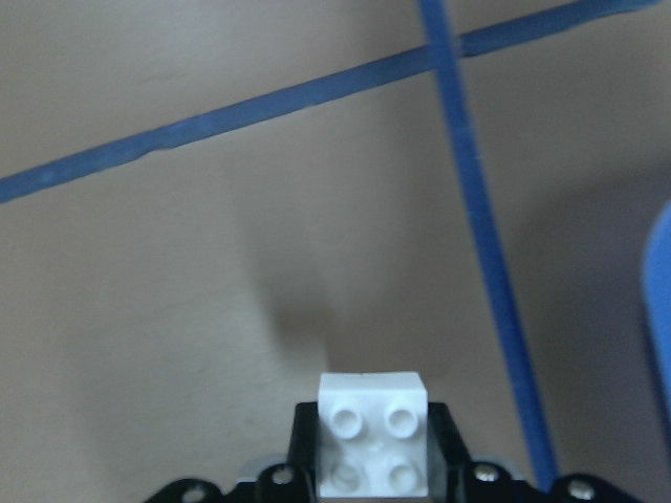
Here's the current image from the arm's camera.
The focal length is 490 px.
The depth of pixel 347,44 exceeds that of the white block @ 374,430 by 0.063 meters.
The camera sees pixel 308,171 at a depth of 0.211 meters.
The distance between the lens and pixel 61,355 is 0.220 meters.
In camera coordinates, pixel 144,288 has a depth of 0.217 meters.
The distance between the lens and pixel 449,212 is 0.208 meters.
